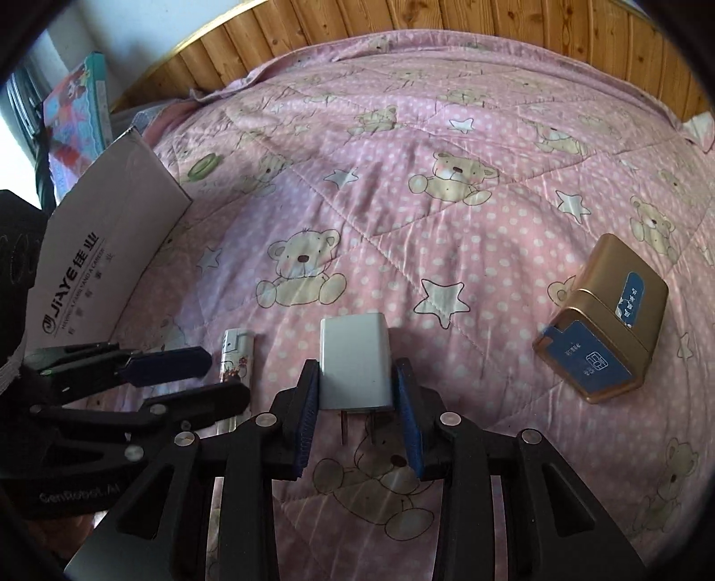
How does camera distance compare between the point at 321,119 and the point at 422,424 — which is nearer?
the point at 422,424

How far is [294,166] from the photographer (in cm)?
23.0

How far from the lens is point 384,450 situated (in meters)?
0.107

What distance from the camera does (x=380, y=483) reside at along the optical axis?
0.099 meters

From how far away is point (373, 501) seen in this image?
0.096 m

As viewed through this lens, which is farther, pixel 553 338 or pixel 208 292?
pixel 208 292

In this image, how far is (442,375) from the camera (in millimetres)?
116

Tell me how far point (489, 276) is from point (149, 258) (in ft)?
0.975

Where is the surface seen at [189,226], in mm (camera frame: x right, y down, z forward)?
(-168, -70, 238)

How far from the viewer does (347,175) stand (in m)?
0.202

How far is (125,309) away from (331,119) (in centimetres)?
30.4

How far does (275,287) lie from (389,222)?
82 mm

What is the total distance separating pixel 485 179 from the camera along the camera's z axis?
0.167 metres

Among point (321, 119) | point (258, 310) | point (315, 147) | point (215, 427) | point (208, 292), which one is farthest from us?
point (321, 119)

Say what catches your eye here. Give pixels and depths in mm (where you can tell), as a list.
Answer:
- white plug adapter [356,364]: 106 mm
- blue label [579,352]: 80 mm
- lighter [236,353]: 146 mm
- cardboard box [103,263]

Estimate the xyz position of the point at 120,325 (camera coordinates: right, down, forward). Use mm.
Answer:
(-235, 30, 201)

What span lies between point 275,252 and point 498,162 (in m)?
0.181

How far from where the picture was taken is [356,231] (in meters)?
0.171
